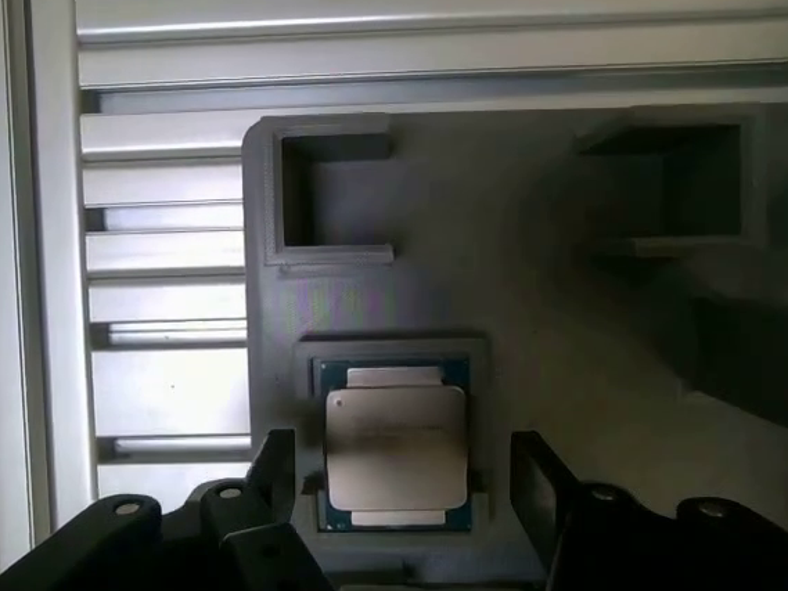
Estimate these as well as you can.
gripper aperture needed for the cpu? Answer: About 43 mm across.
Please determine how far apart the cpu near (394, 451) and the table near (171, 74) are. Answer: My estimate is 141 mm.
